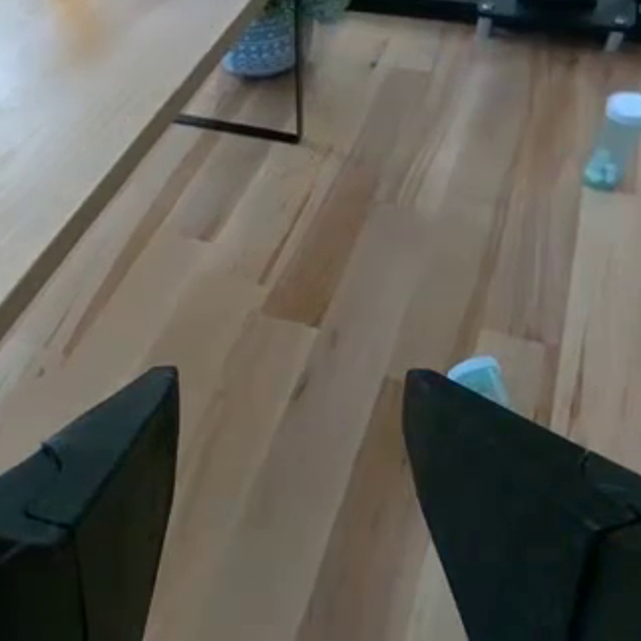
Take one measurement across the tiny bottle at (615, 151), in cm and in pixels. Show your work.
Actual size ≈ 6.6 cm
Edges: (603, 189), (636, 91)
Size in pixels = √((636 − 603)² + (189 − 91)²) = 103 px
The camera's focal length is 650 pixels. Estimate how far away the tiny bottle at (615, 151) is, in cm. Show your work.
Distance from the camera = focal length × actual size ÷ size in pixels = 650 × 6.6 ÷ 103 = 41.7 cm
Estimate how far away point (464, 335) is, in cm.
37.2
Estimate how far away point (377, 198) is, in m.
0.452
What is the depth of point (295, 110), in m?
0.529
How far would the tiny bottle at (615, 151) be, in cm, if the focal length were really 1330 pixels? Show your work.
Distance from the camera = focal length × actual size ÷ size in pixels = 1330 × 6.6 ÷ 103 = 85.2 cm
